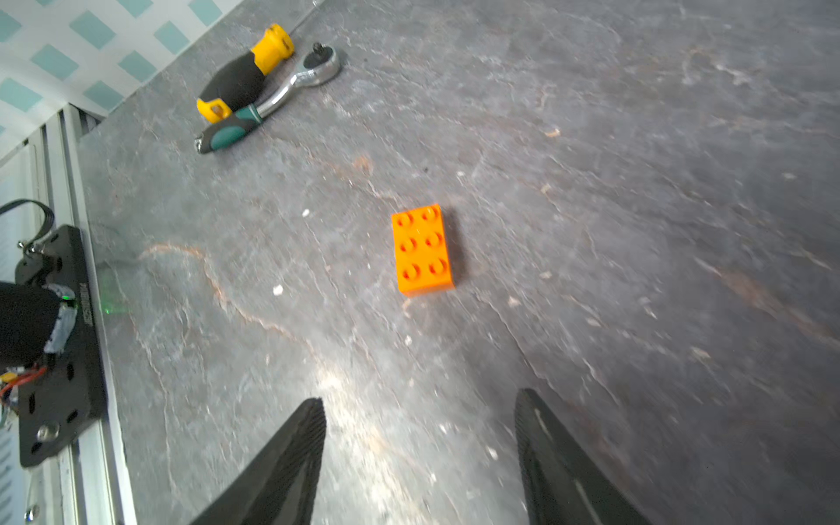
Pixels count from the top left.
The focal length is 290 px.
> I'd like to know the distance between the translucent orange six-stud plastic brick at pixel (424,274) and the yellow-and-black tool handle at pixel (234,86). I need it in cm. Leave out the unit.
24.7
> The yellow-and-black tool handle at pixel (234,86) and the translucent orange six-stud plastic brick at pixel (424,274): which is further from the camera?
yellow-and-black tool handle
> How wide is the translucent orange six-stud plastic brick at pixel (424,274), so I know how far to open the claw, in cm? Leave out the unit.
3.1
